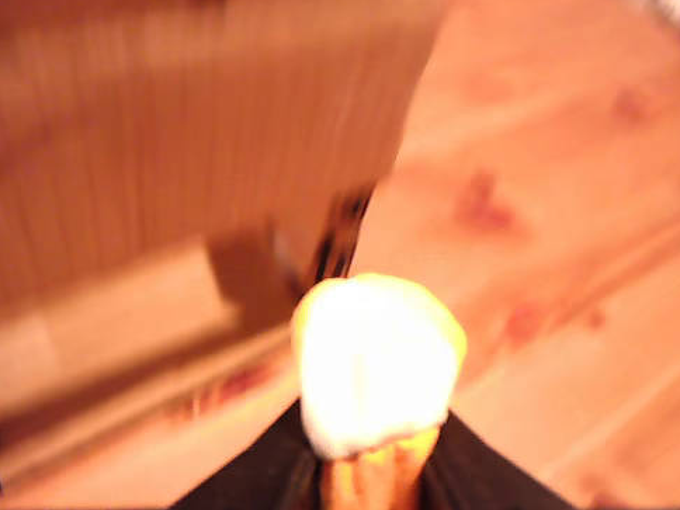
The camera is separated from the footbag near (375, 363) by 89 millimeters.
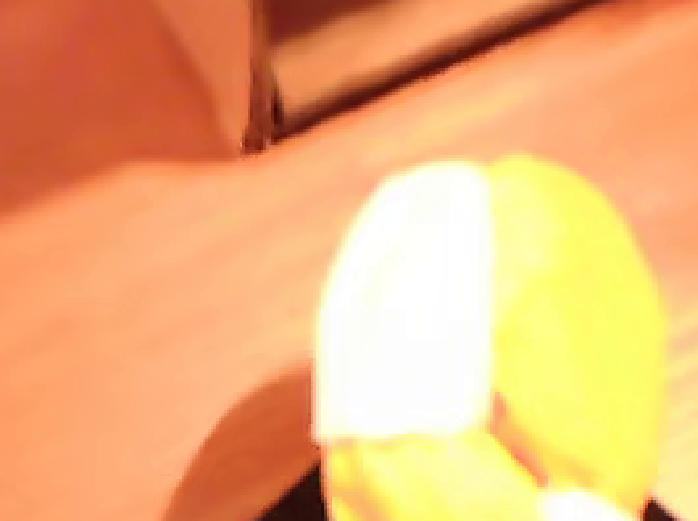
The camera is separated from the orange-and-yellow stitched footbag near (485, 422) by 92 millimeters.
